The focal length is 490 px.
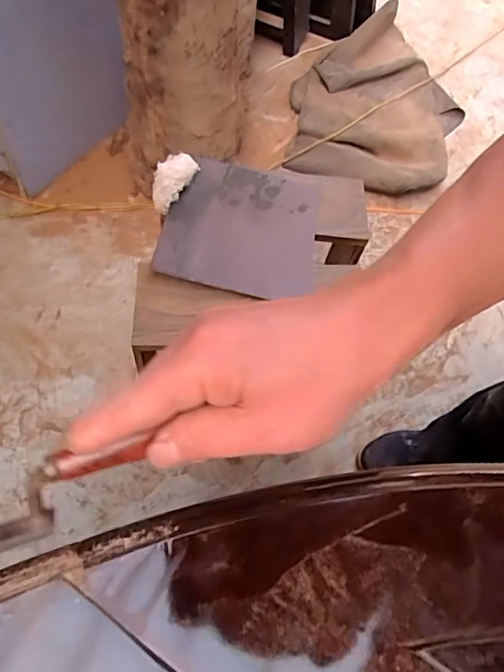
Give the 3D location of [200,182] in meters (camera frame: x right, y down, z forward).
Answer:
(-0.090, -0.272, 0.823)

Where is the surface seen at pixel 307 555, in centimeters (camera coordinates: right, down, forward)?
(2.7, 10.6, 26.4)

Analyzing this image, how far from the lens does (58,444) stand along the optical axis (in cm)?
109.5

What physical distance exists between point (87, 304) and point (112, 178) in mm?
411

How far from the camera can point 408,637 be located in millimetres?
255

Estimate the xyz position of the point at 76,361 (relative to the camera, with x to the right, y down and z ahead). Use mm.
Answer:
(-384, 48, 1068)

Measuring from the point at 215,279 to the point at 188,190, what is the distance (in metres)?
0.169

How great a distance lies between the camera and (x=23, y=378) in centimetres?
107.4

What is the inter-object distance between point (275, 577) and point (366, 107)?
5.139ft

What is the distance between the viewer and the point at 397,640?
25.4 cm

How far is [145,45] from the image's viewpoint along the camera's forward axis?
93.4cm

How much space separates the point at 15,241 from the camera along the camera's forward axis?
3.959 ft

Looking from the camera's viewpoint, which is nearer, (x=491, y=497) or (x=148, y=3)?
(x=491, y=497)

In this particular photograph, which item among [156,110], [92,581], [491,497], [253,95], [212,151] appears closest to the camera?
[92,581]

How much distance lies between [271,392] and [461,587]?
15.0 centimetres

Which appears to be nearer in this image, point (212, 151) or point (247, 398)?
point (247, 398)

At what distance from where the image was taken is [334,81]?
1526 mm

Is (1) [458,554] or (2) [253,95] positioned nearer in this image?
(1) [458,554]

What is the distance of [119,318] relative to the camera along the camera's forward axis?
1.160 meters

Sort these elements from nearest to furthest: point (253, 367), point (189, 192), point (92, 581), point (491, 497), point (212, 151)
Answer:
1. point (253, 367)
2. point (92, 581)
3. point (491, 497)
4. point (189, 192)
5. point (212, 151)

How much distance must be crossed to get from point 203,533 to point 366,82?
1.655 m

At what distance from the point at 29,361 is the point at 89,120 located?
716 mm

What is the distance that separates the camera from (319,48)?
5.426 ft
